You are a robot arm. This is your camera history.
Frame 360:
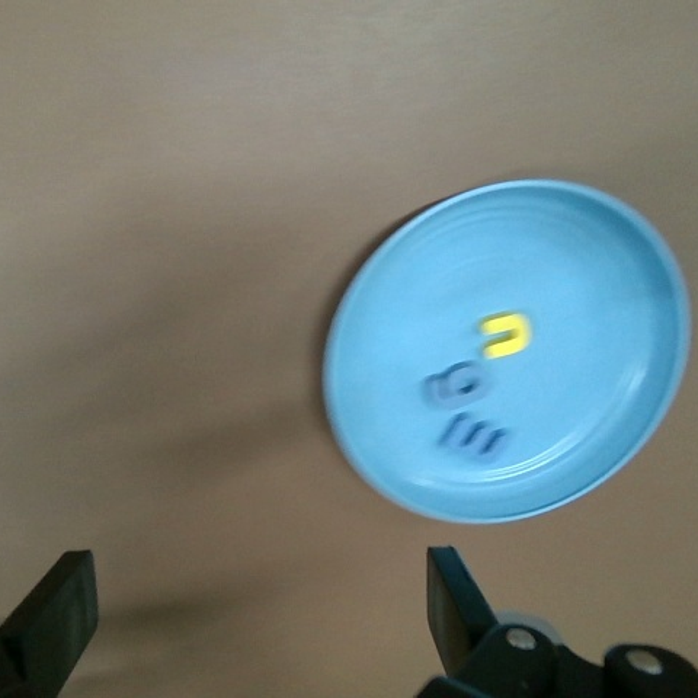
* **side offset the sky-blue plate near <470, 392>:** Right: 11.2 centimetres
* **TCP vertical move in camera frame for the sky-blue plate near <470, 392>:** Up
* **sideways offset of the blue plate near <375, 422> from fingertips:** Right: 5.7 centimetres
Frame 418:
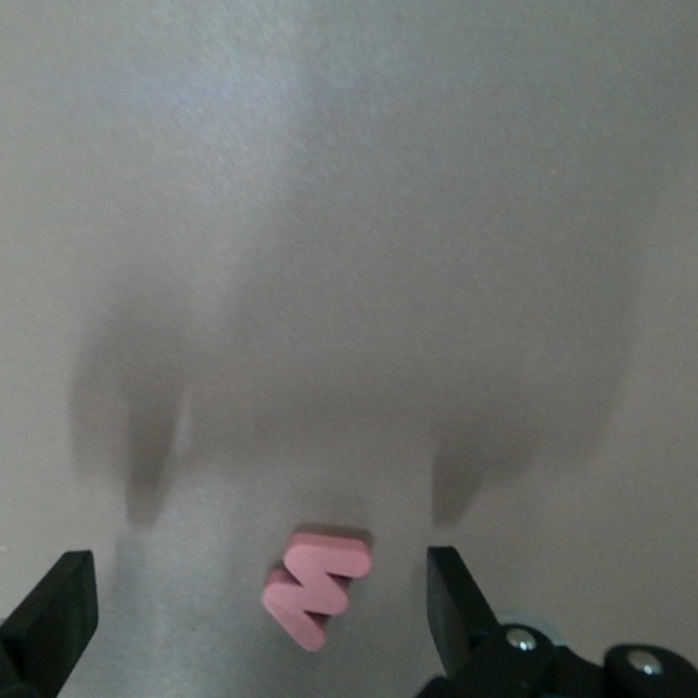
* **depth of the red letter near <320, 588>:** 16.8 centimetres
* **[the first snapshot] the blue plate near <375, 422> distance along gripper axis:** 16.4 centimetres
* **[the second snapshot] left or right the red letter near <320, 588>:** Right
